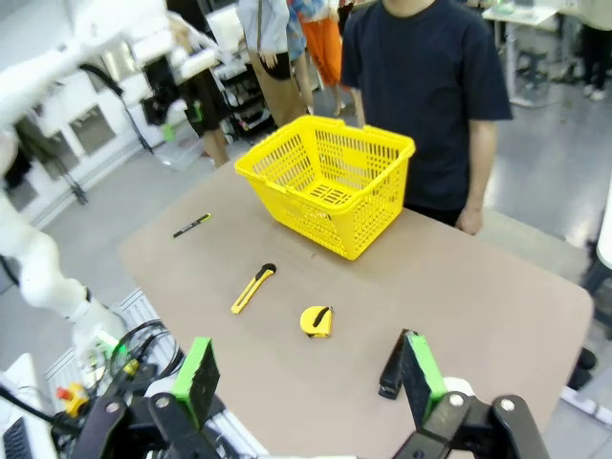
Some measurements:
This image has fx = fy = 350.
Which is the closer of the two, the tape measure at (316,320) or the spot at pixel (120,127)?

the tape measure at (316,320)

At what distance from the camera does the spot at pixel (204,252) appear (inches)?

35.5 inches

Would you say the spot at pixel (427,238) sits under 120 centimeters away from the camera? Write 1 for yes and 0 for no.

1

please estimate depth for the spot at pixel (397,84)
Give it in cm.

77.7 centimeters

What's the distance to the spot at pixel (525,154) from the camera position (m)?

2.182 meters

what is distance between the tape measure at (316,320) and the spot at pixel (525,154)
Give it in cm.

236.4 centimeters

